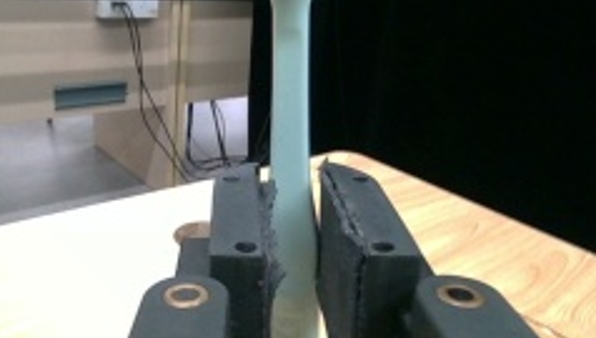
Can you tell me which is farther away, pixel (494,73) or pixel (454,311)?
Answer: Pixel (494,73).
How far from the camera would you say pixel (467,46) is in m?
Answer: About 1.27 m.
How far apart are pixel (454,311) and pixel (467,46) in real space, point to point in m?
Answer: About 1.28 m.
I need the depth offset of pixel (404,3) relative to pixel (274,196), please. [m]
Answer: About 1.30 m.
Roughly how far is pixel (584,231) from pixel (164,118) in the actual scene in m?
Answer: About 1.16 m.
